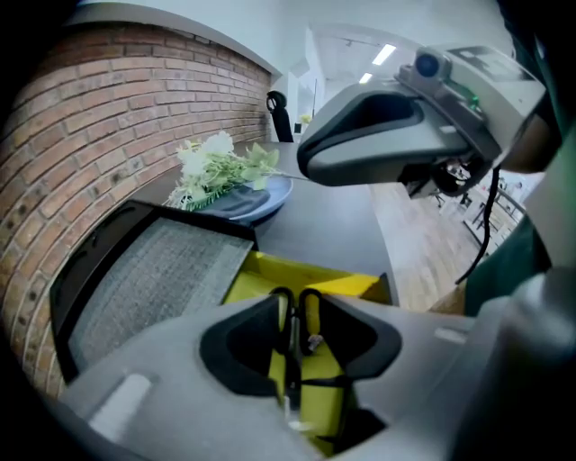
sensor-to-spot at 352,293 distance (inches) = 5.3
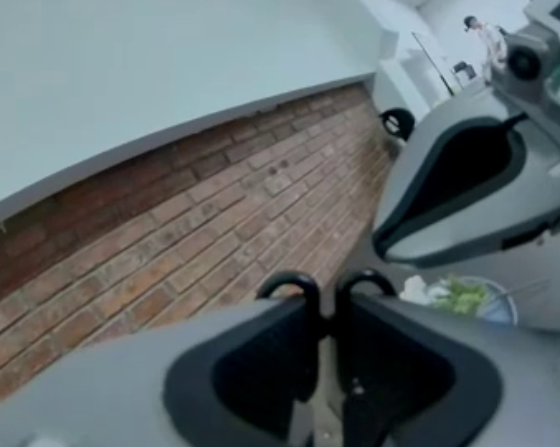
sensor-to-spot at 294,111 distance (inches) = 41.4
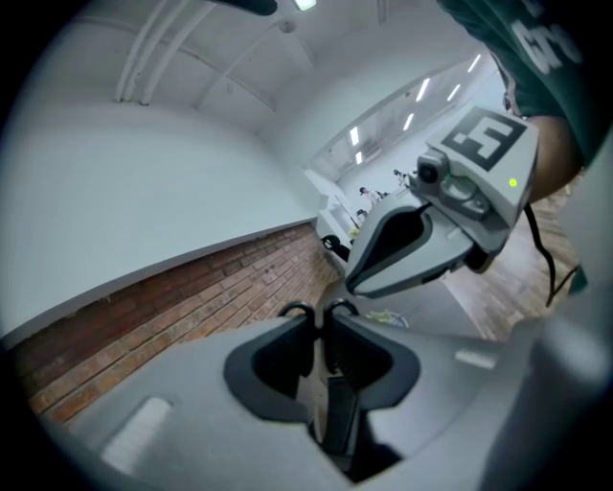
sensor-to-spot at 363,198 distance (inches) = 210.5
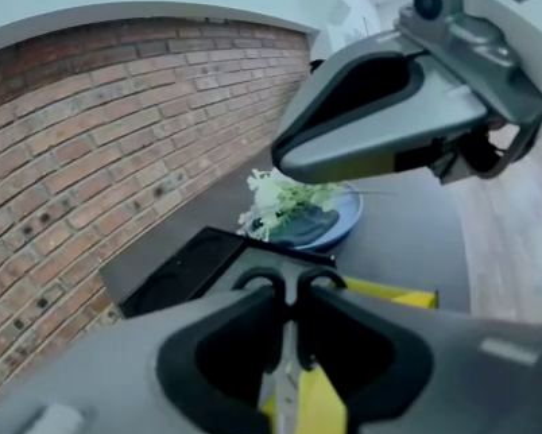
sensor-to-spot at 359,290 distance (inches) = 9.3
